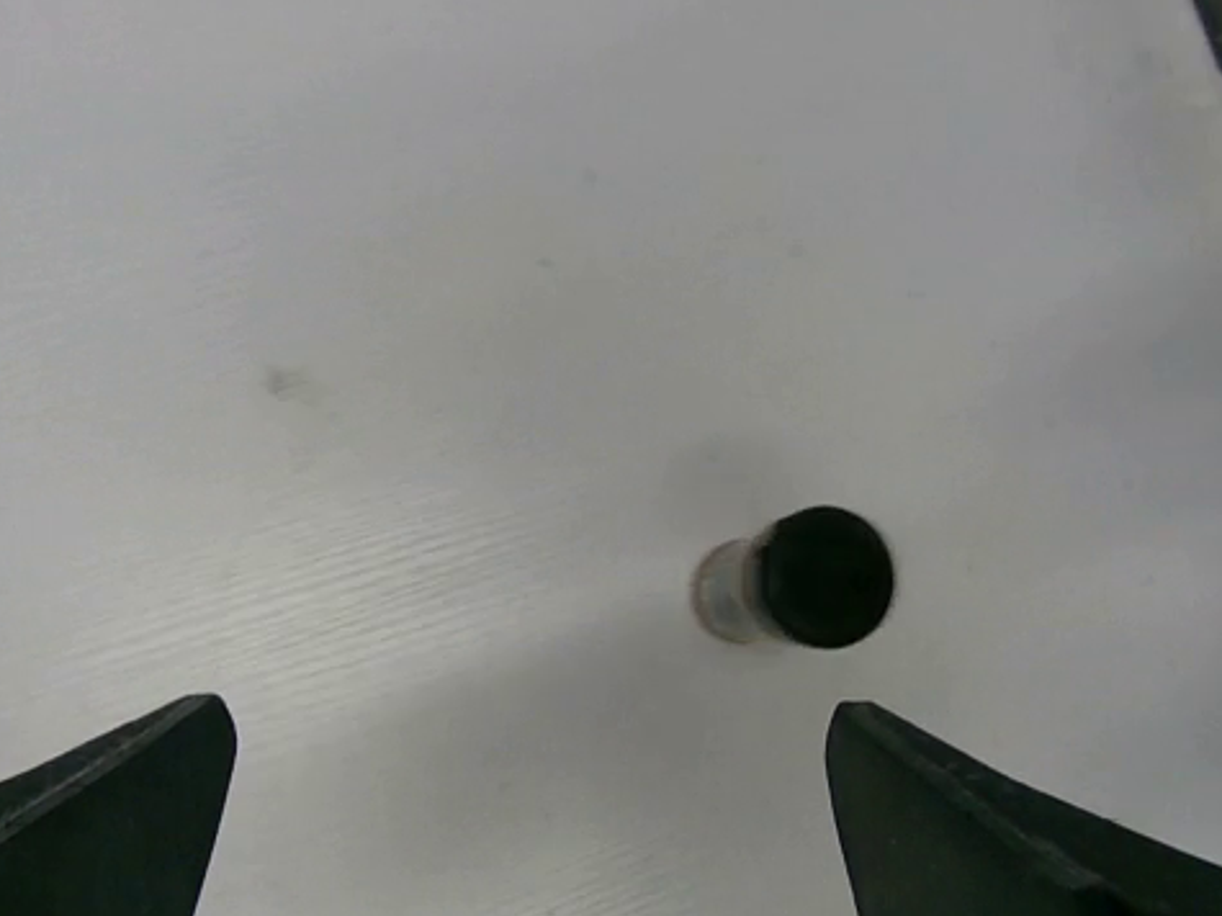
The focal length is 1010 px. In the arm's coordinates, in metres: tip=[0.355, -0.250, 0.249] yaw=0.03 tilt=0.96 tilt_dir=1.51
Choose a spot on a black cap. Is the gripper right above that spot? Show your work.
Black cap: pixel (824, 559)
Going straight down, the gripper lands at: (474, 692)
Offset right in the picture ~ 0.095 m
Offset up in the picture ~ 0.039 m
Picture right, in the arm's axes = (cos(yaw), sin(yaw)) = (cos(0.03), sin(0.03)) = (1.000, 0.030)
Picture up, in the arm's axes = (-sin(yaw), cos(yaw)) = (-0.030, 1.000)
Move = offset right * picture right + offset up * picture up = 0.095 * (1.000, 0.030) + 0.039 * (-0.030, 1.000) = (0.094, 0.042) m
Target = tip + move = (0.355, -0.250) + (0.094, 0.042) = (0.449, -0.208) m
Length of the move = sqrt(0.094**2 + 0.042**2) = 0.103 m
Lined up (within 0.02 m)? 0.103 >= 0.02, so no
